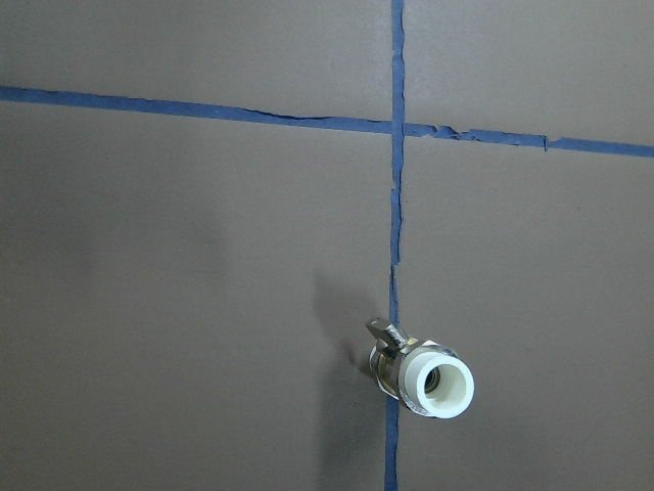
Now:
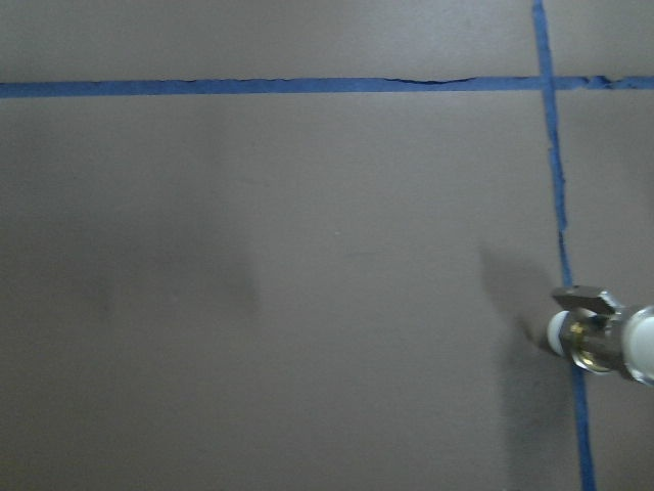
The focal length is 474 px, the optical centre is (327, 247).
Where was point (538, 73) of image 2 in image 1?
[390, 118]
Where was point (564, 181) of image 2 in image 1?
[402, 220]
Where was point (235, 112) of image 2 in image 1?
[95, 123]
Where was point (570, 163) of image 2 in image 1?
[410, 204]
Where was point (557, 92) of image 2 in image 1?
[406, 138]
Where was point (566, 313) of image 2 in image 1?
[376, 342]
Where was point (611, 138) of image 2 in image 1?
[450, 185]
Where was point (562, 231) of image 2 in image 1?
[394, 266]
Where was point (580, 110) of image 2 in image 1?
[425, 157]
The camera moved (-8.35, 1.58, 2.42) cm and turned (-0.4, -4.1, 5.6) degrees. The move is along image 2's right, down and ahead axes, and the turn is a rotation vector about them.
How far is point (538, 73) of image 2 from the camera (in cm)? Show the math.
Same point in image 1: (390, 118)
Lens distortion: small
Without the rotation = (390, 118) rotated by (0.4, 4.1, -5.6) degrees = (412, 106)
Parallax in x = 412 - 538 = -126 px
Pixels from centre = 412 - 327 = 85 px
Depth = (focal length × move right - pixels from centre × move ahead) / parallax = (474 × (-8.35) - 85 × 2.42) / (-126) = (-3957.9 - 205.7) / (-126) = -4163.6 / (-126) = 33.0 cm
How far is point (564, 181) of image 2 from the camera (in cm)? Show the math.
Same point in image 1: (402, 220)
Lens distortion: small
Without the rotation = (402, 220) rotated by (0.4, 4.1, -5.6) degrees = (434, 207)
Parallax in x = 434 - 564 = -130 px
Pixels from centre = 434 - 327 = 107 px
Depth = (focal length × move right - pixels from centre × move ahead) / parallax = (474 × (-8.35) - 107 × 2.42) / (-130) = (-3957.9 - 258.94) / (-130) = -4216.84 / (-130) = 32.4 cm
